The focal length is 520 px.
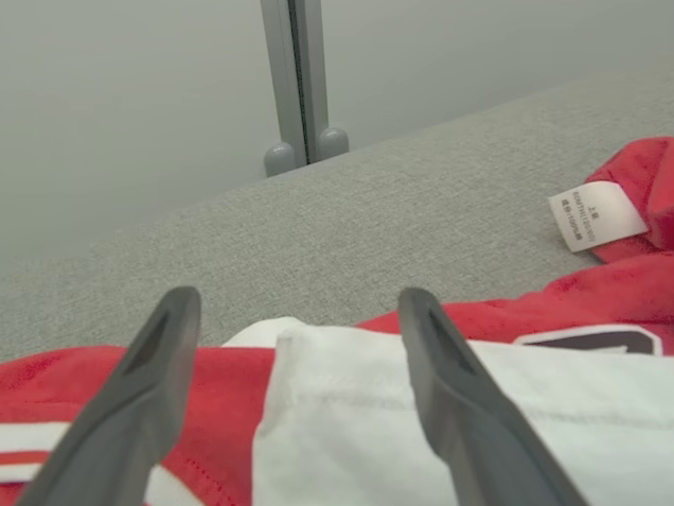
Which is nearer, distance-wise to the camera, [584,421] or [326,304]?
[584,421]

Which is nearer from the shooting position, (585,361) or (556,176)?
(585,361)

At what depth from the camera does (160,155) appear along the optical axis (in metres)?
0.56

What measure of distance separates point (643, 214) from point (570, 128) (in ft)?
0.47

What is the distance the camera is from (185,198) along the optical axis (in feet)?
1.96

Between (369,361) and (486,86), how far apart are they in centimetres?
65.3

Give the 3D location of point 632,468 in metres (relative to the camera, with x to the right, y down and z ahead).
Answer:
(0.065, 0.047, 0.114)

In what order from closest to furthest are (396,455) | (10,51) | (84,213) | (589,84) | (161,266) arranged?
(396,455)
(161,266)
(589,84)
(10,51)
(84,213)

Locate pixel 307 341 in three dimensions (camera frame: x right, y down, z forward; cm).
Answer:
(-0.7, 2.2, 13.0)

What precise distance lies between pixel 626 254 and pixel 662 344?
0.07 meters

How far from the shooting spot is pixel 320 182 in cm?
31.1

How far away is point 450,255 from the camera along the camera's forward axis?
0.758 feet

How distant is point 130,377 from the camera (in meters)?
0.08

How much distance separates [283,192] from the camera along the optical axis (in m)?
0.31

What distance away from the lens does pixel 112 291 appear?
0.24 meters

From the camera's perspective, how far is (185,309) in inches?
3.57

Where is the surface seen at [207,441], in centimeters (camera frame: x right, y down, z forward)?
(-3.2, 4.7, 12.6)

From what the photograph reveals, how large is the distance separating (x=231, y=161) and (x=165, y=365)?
54.3 centimetres

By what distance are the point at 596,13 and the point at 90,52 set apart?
2.077 ft

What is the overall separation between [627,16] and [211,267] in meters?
0.75

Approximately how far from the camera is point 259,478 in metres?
0.12

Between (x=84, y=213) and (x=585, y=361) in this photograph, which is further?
(x=84, y=213)

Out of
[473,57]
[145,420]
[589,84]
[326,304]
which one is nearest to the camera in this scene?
[145,420]
